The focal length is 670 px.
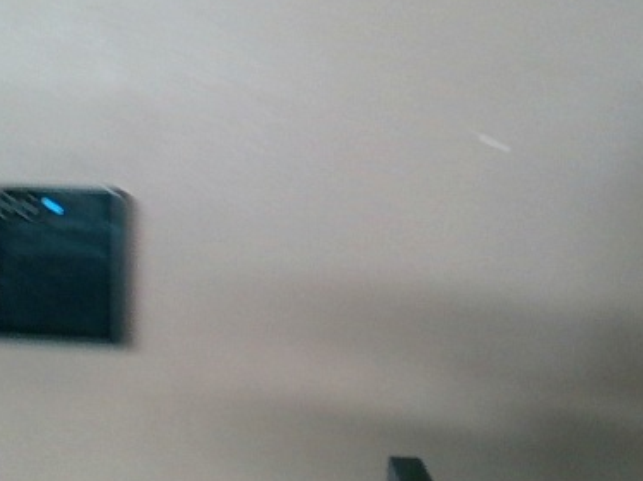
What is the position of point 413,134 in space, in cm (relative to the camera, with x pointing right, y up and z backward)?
(4.4, 5.2, -33.6)

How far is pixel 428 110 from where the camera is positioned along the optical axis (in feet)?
1.099

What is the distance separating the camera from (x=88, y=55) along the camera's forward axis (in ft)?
1.091

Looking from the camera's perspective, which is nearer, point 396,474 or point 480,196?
point 396,474

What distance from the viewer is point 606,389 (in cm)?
34.8

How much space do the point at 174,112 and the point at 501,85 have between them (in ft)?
0.532

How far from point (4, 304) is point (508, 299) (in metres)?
0.265

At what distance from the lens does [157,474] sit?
0.354 meters

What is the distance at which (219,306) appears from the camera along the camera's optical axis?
0.345 metres

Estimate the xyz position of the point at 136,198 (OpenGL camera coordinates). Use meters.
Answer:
(-0.097, 0.022, -0.340)

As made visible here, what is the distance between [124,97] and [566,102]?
219 millimetres

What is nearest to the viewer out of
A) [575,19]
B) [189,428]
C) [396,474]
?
[396,474]

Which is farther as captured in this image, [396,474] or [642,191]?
[642,191]

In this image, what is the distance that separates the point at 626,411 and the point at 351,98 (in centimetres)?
20.6

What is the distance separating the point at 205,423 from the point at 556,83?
246 mm

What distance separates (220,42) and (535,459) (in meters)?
0.265

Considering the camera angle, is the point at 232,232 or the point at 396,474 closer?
the point at 396,474

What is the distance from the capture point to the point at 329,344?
0.347 meters

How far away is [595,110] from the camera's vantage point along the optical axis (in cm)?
33.4

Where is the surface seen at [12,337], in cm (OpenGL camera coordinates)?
(-16.9, -5.3, -34.7)

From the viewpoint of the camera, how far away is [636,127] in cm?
33.5

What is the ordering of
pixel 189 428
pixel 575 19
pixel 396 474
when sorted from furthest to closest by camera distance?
1. pixel 189 428
2. pixel 575 19
3. pixel 396 474

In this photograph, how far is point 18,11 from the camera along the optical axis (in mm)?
330
